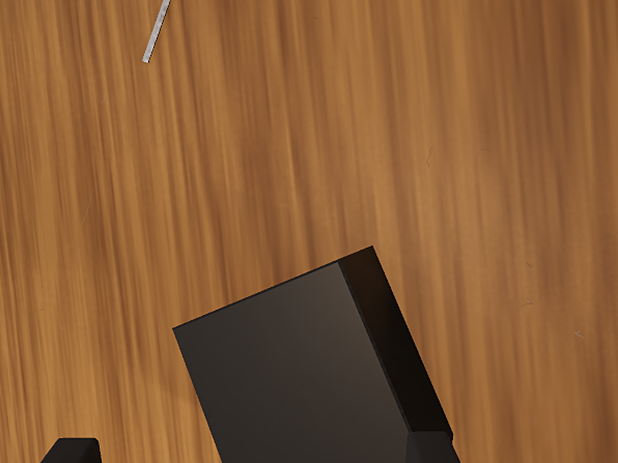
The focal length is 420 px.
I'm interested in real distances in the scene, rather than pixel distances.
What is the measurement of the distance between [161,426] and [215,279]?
0.087m

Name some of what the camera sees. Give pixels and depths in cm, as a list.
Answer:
- box (312, 376): 13.5 cm
- hex key (160, 21): 20.1 cm

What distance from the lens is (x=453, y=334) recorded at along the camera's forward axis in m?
0.161

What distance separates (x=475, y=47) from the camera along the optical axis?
152 mm

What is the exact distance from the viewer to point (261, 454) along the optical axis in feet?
0.474

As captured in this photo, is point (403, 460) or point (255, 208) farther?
point (255, 208)

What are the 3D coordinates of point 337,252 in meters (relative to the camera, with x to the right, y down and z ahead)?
(0.012, 0.009, 0.177)

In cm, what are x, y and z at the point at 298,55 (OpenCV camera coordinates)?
(-0.5, -7.5, 17.8)

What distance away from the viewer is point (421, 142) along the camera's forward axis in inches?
6.34

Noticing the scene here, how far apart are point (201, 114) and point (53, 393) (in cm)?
18.9

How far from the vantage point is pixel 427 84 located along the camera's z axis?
15.9 cm

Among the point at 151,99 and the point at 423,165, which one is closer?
the point at 423,165

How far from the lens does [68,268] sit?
0.238 meters

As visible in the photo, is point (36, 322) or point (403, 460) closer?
point (403, 460)

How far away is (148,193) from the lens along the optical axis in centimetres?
21.3

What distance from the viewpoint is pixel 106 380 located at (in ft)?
0.764

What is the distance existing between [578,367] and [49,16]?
0.302m

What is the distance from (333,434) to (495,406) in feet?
0.218
